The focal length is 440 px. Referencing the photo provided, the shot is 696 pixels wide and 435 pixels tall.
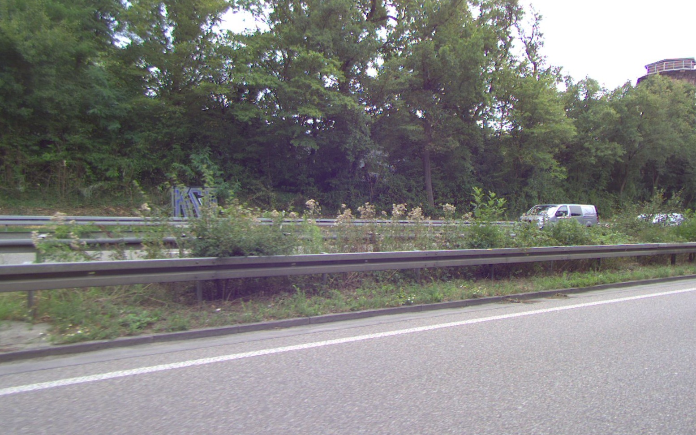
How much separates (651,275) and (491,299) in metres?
6.26

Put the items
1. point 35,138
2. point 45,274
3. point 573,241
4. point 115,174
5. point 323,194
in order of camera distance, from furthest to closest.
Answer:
point 323,194
point 115,174
point 35,138
point 573,241
point 45,274

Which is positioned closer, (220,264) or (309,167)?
(220,264)

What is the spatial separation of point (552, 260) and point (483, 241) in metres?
3.15

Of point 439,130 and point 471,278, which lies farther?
point 439,130

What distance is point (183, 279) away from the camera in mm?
6819

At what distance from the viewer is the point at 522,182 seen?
116ft

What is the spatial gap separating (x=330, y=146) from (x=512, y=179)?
15114 millimetres

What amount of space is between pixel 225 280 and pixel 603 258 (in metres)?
10.0

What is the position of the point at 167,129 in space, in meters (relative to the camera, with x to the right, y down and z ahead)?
(-9.38, -4.40, 22.92)

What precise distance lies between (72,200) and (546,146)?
35008 millimetres

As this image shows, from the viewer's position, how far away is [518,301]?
7267mm

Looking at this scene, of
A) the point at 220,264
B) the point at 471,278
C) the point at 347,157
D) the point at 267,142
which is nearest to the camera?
the point at 220,264

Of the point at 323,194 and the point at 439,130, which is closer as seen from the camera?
the point at 323,194

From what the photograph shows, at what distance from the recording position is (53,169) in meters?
19.8

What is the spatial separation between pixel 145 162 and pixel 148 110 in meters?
2.54

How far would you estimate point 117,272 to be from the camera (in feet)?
18.1

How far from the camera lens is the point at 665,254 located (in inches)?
530

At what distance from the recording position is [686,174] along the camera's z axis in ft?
163

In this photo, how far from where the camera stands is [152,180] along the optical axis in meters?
23.1

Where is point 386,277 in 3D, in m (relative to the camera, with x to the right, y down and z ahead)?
(0.69, 1.02, 7.89)

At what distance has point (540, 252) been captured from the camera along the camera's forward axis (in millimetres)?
9693

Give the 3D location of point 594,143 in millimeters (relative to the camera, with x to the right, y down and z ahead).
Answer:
(21786, -6304, 38816)
